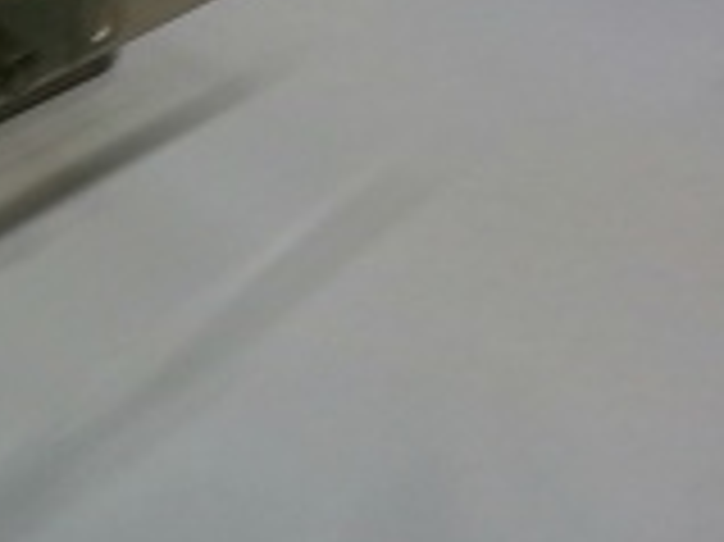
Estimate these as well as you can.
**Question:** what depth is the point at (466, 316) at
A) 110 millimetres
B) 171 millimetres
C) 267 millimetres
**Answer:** C

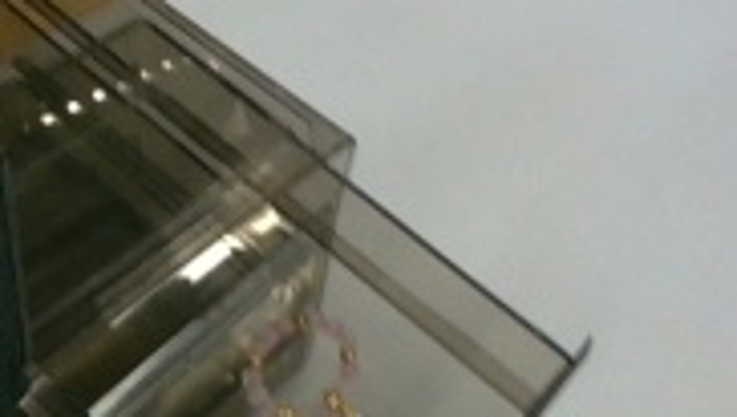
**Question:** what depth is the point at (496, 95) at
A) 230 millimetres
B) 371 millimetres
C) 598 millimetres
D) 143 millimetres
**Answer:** B

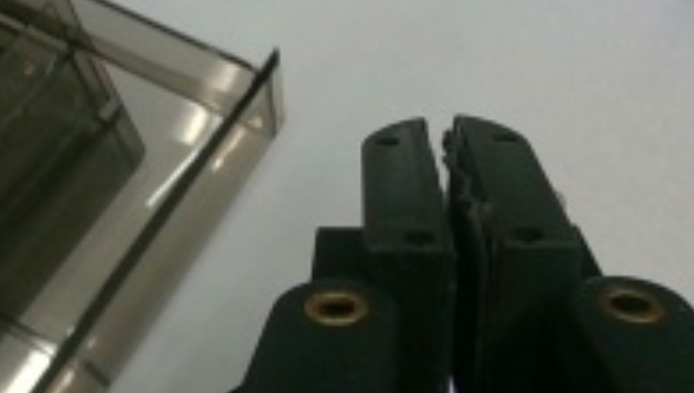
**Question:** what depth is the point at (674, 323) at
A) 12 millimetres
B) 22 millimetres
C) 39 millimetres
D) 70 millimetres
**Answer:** D

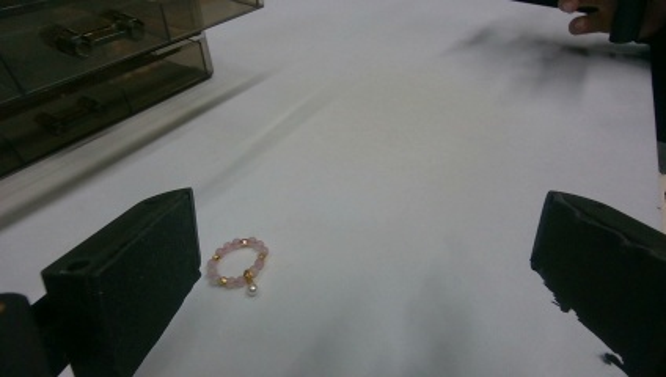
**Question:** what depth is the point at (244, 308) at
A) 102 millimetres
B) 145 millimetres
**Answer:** B

